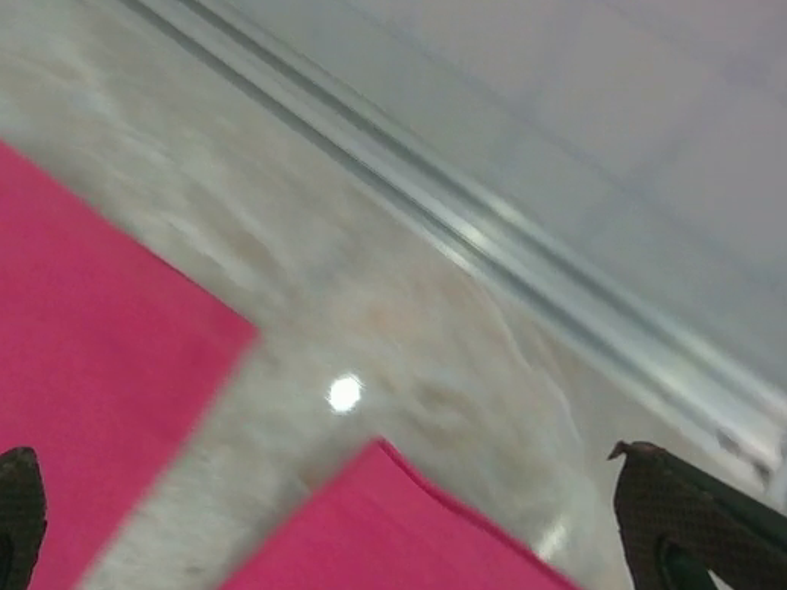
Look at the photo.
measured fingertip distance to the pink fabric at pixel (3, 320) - 11 inches
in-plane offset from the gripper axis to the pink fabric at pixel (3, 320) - left: 7 inches, down: 4 inches
